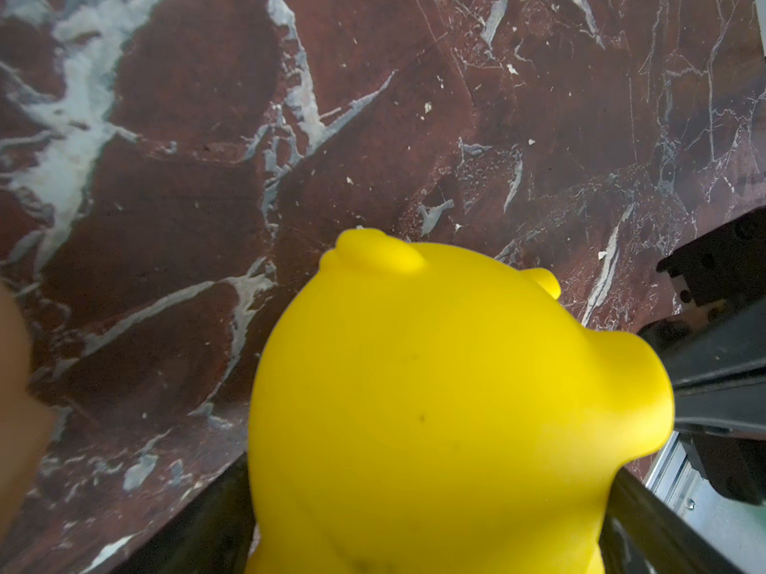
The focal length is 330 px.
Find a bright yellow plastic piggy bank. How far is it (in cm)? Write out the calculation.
Location: (434, 354)
Endpoints: (252, 401), (673, 405)
Size in the image = √((673 − 252)² + (405 − 401)²) = 421 px
Real size ≈ 9.7 cm
Distance from the camera = focal length × real size / size in the image = 330 × 9.7 / 421 = 7.6 cm
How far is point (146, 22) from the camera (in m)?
0.116
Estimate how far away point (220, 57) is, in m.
0.127
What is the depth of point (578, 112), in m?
0.228
